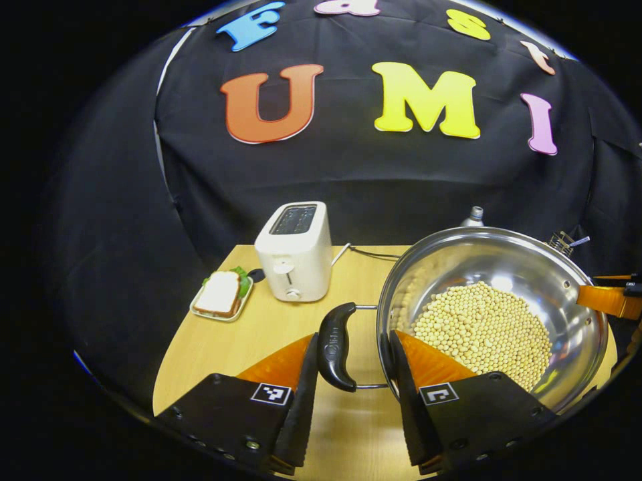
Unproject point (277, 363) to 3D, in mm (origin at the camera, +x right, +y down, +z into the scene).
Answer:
(-27, 75, 98)

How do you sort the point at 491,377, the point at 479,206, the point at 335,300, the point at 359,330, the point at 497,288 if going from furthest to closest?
1. the point at 479,206
2. the point at 335,300
3. the point at 359,330
4. the point at 497,288
5. the point at 491,377

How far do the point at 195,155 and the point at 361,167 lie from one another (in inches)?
22.44

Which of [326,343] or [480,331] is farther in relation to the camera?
[480,331]

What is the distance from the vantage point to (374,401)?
8.76 inches

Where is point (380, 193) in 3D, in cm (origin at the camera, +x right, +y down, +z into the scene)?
(18.5, -17.1, 64.2)

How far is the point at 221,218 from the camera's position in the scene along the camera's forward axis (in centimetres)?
71.4

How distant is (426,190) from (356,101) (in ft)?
1.302

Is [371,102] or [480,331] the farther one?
[371,102]

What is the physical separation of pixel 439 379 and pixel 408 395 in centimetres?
1.7

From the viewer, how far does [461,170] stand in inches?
21.91

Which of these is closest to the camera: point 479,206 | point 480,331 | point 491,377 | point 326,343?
point 491,377

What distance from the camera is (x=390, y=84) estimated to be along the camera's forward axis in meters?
0.455

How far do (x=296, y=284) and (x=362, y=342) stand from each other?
0.560ft

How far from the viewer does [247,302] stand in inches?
17.40

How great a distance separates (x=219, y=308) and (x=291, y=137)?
0.547 meters

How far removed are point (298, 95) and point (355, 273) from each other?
602 mm

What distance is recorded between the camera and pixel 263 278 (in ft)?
1.665

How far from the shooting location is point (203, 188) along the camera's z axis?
0.654 metres

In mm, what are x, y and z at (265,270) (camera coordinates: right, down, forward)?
(-108, 63, 397)

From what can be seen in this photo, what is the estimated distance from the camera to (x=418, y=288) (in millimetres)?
186

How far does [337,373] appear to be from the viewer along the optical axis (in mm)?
99

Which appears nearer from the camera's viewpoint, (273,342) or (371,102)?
(273,342)
